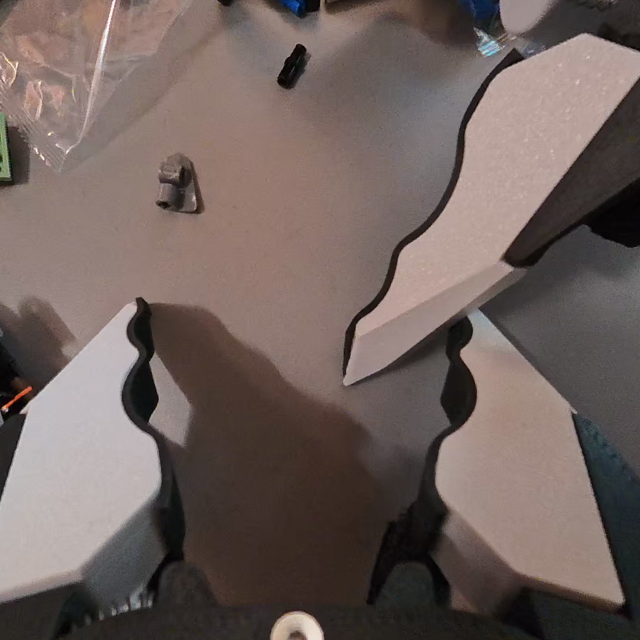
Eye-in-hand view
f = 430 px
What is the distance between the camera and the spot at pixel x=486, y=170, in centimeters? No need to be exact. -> Its depth is about 10cm.
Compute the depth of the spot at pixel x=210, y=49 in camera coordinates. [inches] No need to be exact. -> The camera is 7in from the spot at pixel x=210, y=49.
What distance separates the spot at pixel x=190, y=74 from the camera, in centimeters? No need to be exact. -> 17cm from the camera.
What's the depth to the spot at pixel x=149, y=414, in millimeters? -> I'd say 103mm.
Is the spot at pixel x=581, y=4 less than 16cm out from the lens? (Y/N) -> Y
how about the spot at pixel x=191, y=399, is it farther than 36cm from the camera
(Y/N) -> N
